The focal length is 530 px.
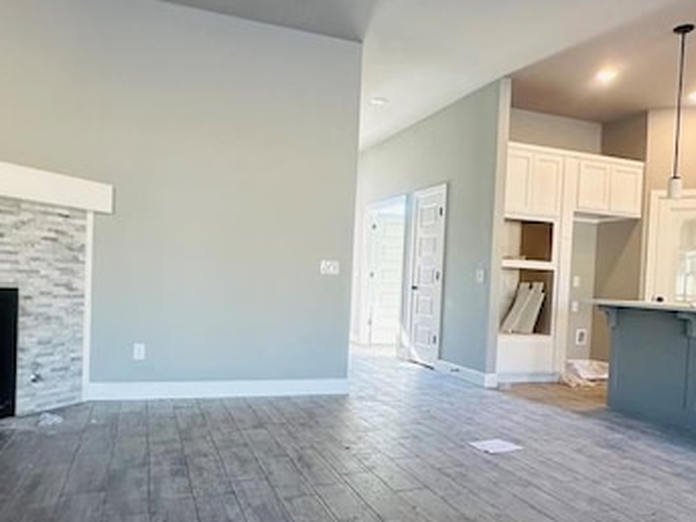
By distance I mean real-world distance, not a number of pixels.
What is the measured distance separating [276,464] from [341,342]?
6.75ft

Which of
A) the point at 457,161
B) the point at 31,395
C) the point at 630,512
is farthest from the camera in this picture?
the point at 457,161

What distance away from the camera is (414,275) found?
24.2ft

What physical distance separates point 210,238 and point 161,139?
0.91 m

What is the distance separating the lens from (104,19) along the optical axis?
13.8ft

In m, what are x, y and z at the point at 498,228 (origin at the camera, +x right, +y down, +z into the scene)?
(1.57, -0.33, 5.79)

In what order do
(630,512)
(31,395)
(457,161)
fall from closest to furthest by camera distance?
(630,512) < (31,395) < (457,161)

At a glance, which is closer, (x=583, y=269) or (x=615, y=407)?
(x=615, y=407)

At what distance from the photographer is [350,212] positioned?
505cm

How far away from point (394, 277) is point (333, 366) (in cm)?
463

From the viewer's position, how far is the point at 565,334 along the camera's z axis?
640 cm

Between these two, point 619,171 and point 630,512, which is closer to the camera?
point 630,512

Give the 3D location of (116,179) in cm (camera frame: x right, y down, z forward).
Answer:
(-188, -65, 423)

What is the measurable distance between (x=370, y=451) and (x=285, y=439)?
57cm

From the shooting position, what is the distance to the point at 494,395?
5319mm

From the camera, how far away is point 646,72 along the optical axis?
5610mm

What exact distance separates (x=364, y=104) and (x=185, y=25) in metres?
2.88

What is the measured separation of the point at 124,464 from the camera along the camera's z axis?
2831 mm

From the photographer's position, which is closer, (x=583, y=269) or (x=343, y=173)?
(x=343, y=173)

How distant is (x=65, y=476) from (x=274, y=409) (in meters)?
1.81

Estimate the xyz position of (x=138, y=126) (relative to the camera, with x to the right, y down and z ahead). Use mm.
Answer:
(-1729, -1087, 4328)

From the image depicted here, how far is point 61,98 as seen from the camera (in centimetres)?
392

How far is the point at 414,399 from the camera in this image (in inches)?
195
